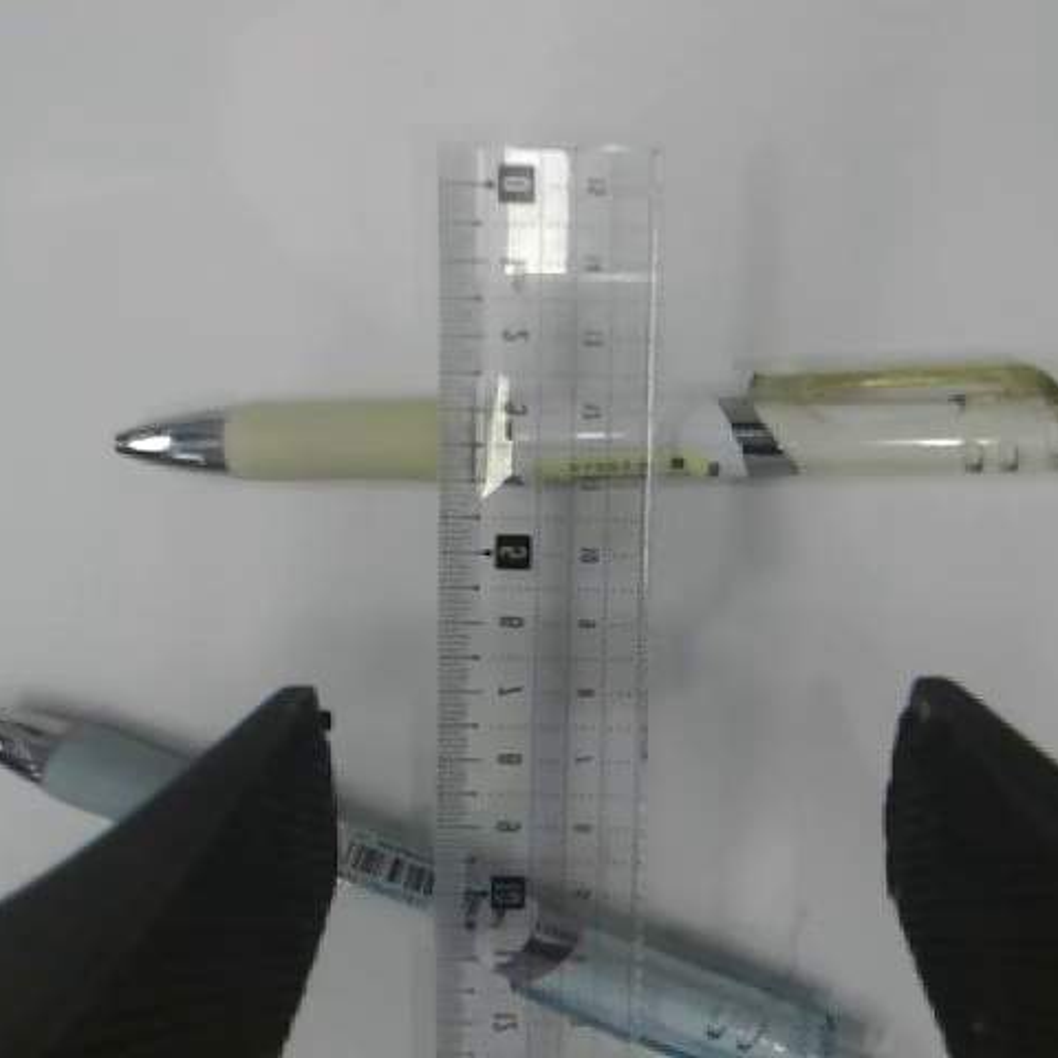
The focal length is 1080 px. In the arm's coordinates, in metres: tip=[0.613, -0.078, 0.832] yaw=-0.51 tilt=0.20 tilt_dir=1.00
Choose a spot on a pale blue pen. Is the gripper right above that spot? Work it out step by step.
Pale blue pen: pixel (635, 992)
Spot straight below the gripper: (599, 614)
Offset right in the picture ≈ 0.005 m
Offset up in the picture ≈ -0.059 m
Picture right, in the arm's axes = (cos(yaw), sin(yaw)) = (cos(-0.51), sin(-0.51)) = (0.873, -0.488)
Picture up, in the arm's axes = (-sin(yaw), cos(yaw)) = (0.488, 0.873)
Move = offset right × picture right + offset up × picture up = 0.005 × (0.873, -0.488) + (-0.059) × (0.488, 0.873) = (-0.024, -0.054) m
New position = tip + move = (0.613, -0.078) + (-0.024, -0.054) = (0.589, -0.132) m
Distance to move = √((-0.024)² + (-0.054)²) = 0.059 m
Lined up (within 0.02 m)? 0.059 ≥ 0.02, so no
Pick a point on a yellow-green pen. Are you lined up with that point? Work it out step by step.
Yellow-green pen: pixel (635, 435)
Spot straight below the gripper: (599, 614)
Offset right in the picture ≈ 0.005 m
Offset up in the picture ≈ 0.024 m
Picture right, in the arm's axes = (cos(yaw), sin(yaw)) = (cos(-0.51), sin(-0.51)) = (0.873, -0.488)
Picture up, in the arm's axes = (-sin(yaw), cos(yaw)) = (0.488, 0.873)
Move = offset right × picture right + offset up × picture up = 0.005 × (0.873, -0.488) + 0.024 × (0.488, 0.873) = (0.016, 0.019) m
New position = tip + move = (0.613, -0.078) + (0.016, 0.019) = (0.629, -0.059) m
Distance to move = √(0.016² + 0.019²) = 0.025 m
Lined up (within 0.02 m)? 0.025 ≥ 0.02, so no
